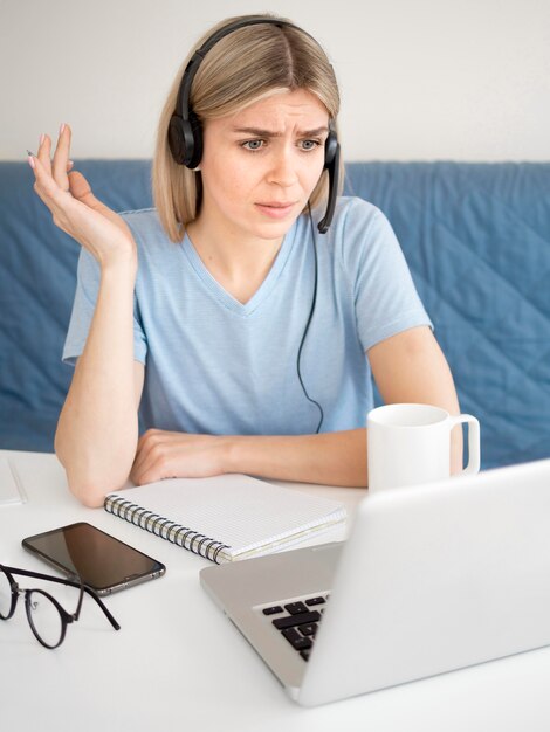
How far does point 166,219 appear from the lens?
1.41m

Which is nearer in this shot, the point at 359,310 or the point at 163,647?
the point at 163,647

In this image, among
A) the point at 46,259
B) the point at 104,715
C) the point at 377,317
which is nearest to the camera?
the point at 104,715

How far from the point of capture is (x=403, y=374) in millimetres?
1264

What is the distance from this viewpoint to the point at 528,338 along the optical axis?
6.79 ft

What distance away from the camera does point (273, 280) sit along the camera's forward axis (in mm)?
1390

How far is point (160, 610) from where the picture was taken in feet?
2.56

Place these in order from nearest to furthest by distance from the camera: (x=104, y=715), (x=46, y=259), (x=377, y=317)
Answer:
1. (x=104, y=715)
2. (x=377, y=317)
3. (x=46, y=259)

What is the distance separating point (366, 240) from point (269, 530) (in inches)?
23.7

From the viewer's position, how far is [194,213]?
143 centimetres

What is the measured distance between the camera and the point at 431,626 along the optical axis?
2.01 ft

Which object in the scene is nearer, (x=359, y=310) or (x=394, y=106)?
(x=359, y=310)

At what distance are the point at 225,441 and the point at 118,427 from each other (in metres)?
0.13

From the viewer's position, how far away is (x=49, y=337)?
2.16 metres

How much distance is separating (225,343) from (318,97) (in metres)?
0.38

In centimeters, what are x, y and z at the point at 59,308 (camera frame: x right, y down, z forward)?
(-49, -13, 215)

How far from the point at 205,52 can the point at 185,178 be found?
22 cm

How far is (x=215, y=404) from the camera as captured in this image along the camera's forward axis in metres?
1.41

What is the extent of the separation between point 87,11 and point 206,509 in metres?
1.73

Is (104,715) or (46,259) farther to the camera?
(46,259)

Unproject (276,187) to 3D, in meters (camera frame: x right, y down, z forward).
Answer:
(0.00, -0.24, 1.25)

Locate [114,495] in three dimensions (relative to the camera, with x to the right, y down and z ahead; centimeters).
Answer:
(-18, 14, 103)

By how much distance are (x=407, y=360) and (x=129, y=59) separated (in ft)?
4.62
